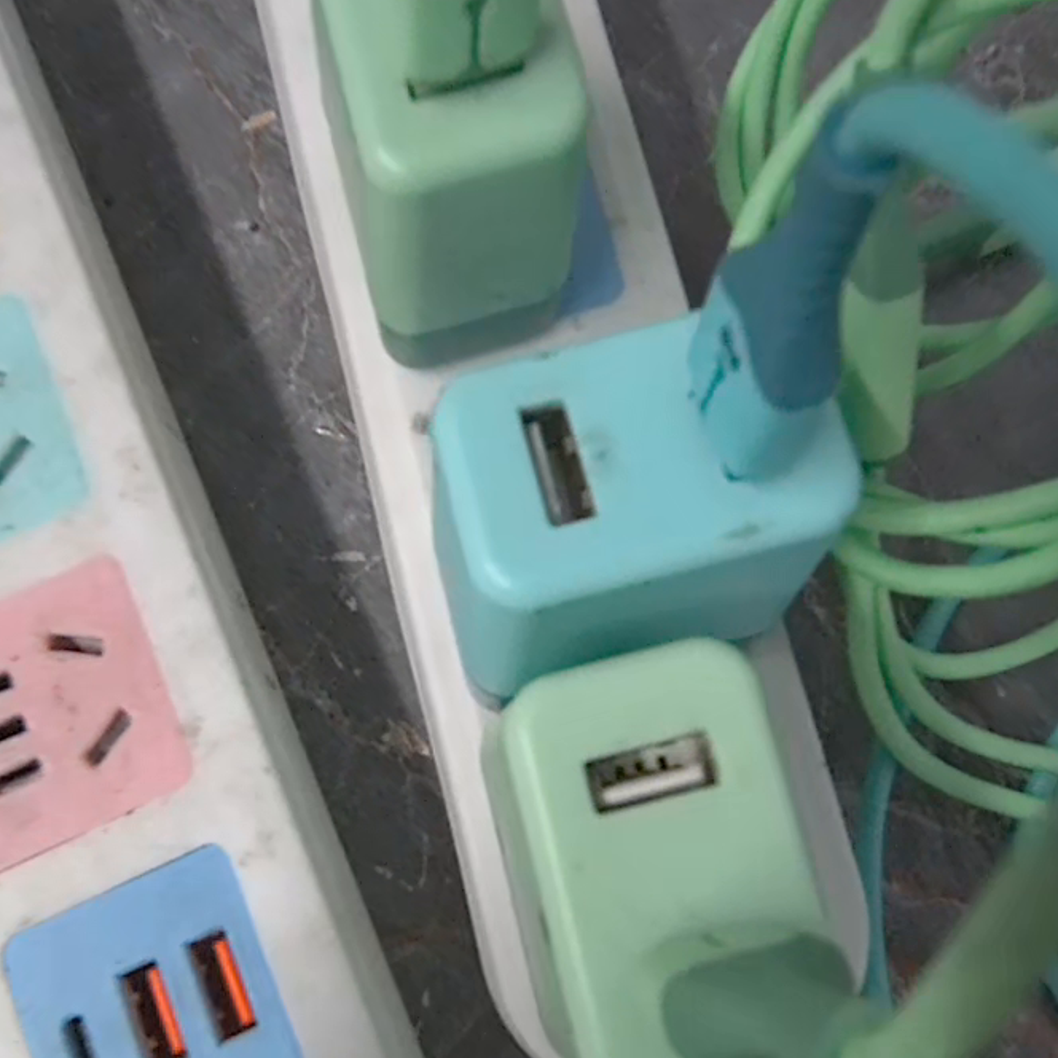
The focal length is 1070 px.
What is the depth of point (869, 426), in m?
0.11
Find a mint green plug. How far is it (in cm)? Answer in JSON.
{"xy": [657, 859], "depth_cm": 10.1}
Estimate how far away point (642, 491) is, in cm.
10.6
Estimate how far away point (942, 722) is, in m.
0.16
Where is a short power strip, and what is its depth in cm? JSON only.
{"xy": [83, 999], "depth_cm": 14.6}
